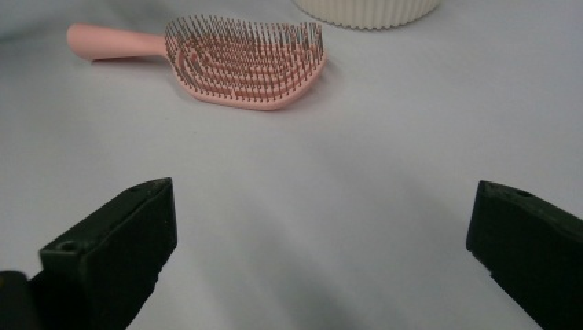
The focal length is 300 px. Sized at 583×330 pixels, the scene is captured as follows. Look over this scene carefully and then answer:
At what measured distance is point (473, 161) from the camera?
0.17 m

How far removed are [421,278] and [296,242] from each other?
61 millimetres

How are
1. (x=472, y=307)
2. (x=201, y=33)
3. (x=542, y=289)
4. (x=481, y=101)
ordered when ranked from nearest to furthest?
(x=542, y=289)
(x=472, y=307)
(x=481, y=101)
(x=201, y=33)

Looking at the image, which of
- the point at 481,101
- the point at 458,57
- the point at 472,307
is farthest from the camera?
the point at 458,57

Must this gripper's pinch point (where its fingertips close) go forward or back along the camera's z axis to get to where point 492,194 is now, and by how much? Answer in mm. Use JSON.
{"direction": "back", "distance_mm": 35}

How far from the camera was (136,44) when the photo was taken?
0.24 meters

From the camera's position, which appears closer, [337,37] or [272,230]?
[272,230]

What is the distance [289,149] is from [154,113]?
11.1 cm

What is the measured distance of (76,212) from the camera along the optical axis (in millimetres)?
181

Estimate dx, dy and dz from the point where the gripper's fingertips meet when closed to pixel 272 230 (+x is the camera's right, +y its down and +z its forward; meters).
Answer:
(-0.018, 0.028, 0.048)

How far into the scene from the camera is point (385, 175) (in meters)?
0.17

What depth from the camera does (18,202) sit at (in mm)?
191

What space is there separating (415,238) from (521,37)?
0.19m

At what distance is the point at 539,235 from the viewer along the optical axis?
0.218ft

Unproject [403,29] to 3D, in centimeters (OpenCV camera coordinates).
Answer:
(9.4, -11.3, 24.9)

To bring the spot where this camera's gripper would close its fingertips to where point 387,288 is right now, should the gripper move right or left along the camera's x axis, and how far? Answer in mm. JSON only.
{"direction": "right", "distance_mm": 35}

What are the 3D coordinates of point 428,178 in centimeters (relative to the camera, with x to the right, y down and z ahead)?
(7.7, 0.7, 16.7)

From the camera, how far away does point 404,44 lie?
237 millimetres

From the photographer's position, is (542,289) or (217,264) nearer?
(542,289)

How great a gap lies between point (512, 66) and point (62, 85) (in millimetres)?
359

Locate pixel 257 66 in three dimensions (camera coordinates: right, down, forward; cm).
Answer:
(-2.5, -7.3, 22.1)

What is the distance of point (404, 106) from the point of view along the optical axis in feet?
0.66

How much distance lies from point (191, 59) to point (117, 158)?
0.299ft

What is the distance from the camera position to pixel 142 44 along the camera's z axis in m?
0.24

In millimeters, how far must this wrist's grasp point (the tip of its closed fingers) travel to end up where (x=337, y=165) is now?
70

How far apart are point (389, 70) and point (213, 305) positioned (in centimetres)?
19.3
